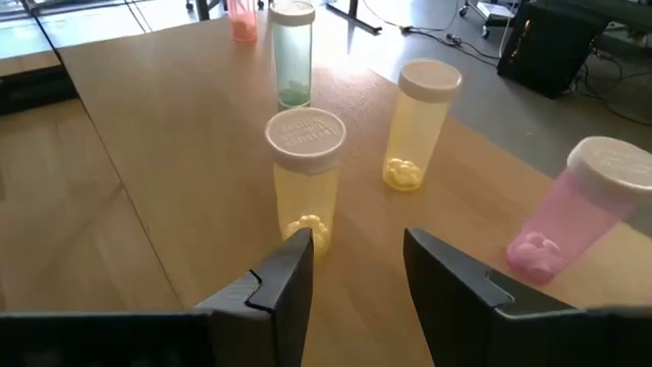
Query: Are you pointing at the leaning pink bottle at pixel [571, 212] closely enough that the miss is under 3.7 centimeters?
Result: No
